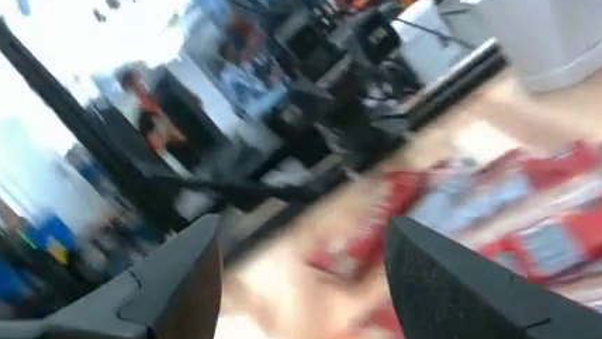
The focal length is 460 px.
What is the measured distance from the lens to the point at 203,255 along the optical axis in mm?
82

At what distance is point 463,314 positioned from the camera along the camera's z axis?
73mm

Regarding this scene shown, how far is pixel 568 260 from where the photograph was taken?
11.82 inches

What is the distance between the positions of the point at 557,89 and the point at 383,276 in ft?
0.987

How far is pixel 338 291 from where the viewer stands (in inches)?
20.73

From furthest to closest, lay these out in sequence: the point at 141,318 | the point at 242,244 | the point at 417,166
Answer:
the point at 242,244, the point at 417,166, the point at 141,318

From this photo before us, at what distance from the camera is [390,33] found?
0.603 m

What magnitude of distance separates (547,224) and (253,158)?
2.863 ft

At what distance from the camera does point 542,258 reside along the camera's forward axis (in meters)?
0.315

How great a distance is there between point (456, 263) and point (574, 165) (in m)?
0.338

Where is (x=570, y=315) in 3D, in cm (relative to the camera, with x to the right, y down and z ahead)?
(3.6, 2.0, 6.5)

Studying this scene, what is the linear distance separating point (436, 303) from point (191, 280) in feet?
0.139

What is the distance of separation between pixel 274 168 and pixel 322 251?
557mm

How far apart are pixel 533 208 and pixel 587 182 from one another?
3.9 centimetres

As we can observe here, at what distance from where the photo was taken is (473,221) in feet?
1.355

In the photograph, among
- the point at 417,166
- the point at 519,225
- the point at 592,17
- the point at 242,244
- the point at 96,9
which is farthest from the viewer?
the point at 96,9

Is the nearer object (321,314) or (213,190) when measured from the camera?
(321,314)

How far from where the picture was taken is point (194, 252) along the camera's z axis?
82 mm

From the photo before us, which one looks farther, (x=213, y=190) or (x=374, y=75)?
(x=213, y=190)

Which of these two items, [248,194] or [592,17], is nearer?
[592,17]

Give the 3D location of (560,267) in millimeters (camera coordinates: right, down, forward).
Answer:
(161, 61, 299)

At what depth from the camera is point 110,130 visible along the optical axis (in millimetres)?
730

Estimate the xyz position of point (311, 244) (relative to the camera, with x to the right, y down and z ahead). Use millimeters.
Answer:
(14, 110, 684)
